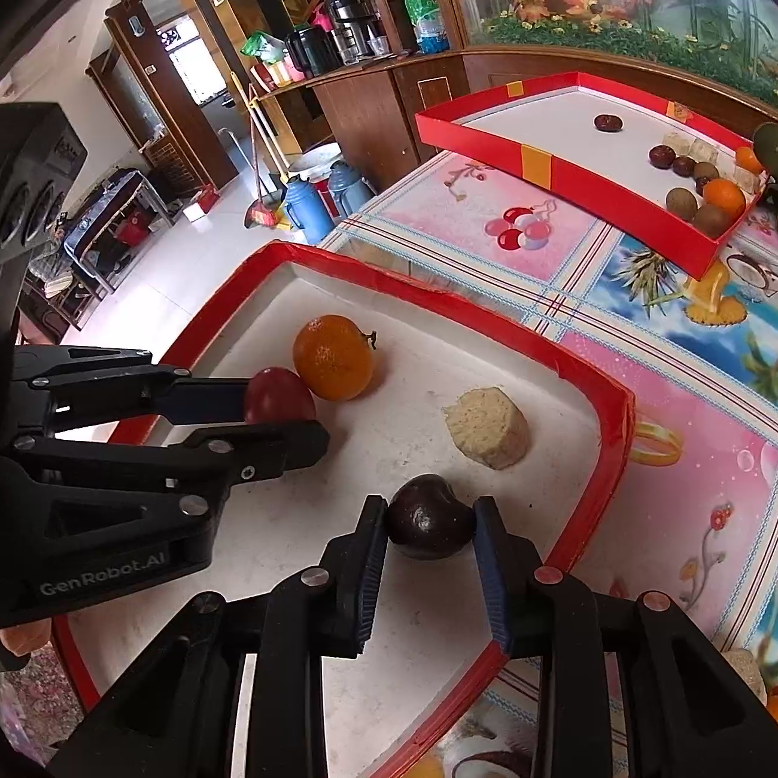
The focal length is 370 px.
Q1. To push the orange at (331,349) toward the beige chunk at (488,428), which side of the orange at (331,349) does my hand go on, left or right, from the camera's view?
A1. Left.

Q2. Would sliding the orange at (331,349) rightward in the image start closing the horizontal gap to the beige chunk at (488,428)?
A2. Yes.

